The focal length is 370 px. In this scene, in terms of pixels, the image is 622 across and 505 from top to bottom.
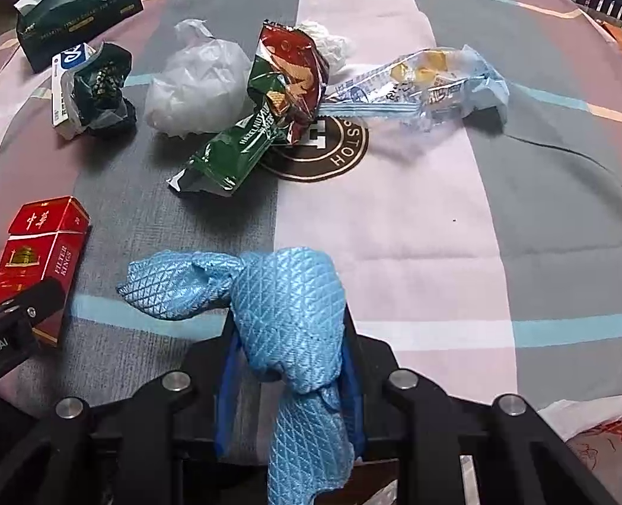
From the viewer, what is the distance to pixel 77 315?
18.3 centimetres

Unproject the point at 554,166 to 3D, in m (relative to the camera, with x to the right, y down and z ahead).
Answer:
(0.179, -0.058, 0.219)

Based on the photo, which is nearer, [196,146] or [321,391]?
[321,391]

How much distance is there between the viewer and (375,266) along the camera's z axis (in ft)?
0.636

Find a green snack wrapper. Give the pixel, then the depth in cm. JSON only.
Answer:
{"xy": [249, 137], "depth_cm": 17.8}

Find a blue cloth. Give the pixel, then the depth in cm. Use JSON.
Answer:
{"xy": [285, 309], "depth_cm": 10.5}

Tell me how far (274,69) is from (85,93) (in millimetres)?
127

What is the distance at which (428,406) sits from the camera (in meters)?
0.072

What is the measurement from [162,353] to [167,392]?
0.111 metres

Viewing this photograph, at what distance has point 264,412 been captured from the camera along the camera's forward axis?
0.533 ft

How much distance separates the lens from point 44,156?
0.240m

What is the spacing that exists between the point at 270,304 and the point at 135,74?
28.8 centimetres

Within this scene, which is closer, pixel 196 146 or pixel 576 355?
pixel 576 355

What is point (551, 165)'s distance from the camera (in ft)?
0.723

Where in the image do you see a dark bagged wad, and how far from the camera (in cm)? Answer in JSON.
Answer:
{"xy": [100, 92], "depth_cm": 19.9}

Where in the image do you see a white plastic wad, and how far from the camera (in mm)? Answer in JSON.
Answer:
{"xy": [201, 84], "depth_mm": 192}

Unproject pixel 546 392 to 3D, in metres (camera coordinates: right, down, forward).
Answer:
(0.127, 0.078, 0.157)

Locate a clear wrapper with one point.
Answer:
[421, 87]

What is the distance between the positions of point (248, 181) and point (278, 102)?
0.052 m

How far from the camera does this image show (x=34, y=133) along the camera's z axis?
0.834ft

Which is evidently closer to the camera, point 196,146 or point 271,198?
point 271,198

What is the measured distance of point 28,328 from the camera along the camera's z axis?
11.9 cm
